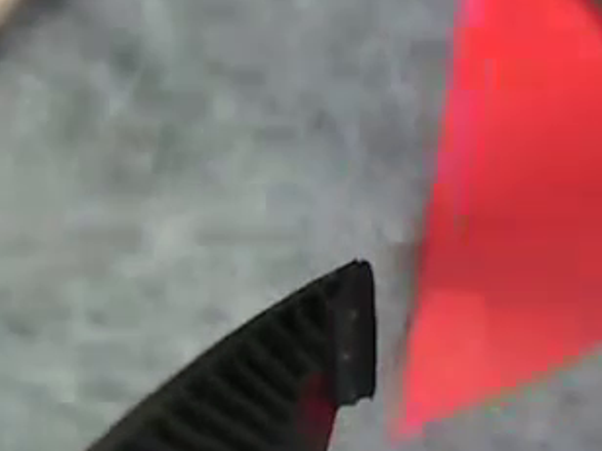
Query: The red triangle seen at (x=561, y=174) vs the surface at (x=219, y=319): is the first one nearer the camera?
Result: Yes
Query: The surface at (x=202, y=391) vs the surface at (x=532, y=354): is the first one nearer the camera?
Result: Yes
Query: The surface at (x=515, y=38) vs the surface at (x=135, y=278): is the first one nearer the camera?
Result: Yes
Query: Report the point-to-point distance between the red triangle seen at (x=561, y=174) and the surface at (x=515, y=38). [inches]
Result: 1
